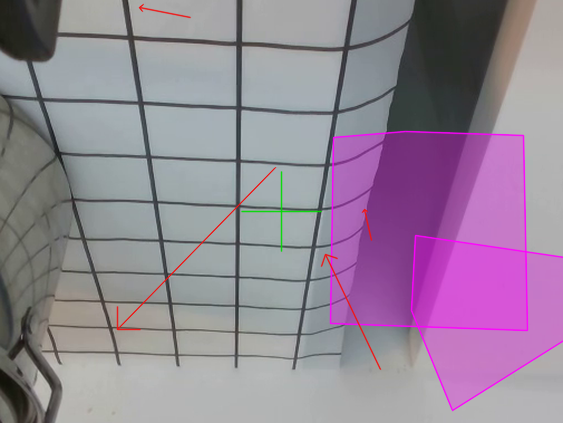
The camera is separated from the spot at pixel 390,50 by 0.33 m.
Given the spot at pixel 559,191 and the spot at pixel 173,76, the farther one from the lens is the spot at pixel 559,191.
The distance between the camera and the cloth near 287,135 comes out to 0.36 m.
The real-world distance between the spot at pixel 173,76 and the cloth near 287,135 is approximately 0.07 m.
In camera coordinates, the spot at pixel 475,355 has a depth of 0.57 m.
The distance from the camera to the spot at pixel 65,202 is 0.38 m.
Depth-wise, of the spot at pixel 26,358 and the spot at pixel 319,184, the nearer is the spot at pixel 26,358.
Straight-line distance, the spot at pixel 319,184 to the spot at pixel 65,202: 0.15 m.
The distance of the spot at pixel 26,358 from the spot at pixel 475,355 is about 0.38 m.
